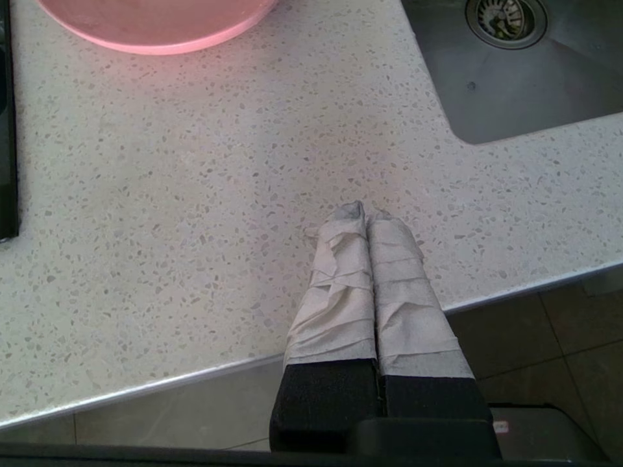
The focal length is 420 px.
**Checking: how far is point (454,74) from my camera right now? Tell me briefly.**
The z-distance from the camera to point (454,74) is 0.294 metres.

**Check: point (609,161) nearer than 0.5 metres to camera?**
Yes.

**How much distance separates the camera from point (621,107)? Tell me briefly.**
The camera's distance to point (621,107) comes out to 0.287 metres.

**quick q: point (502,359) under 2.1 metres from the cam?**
Yes.

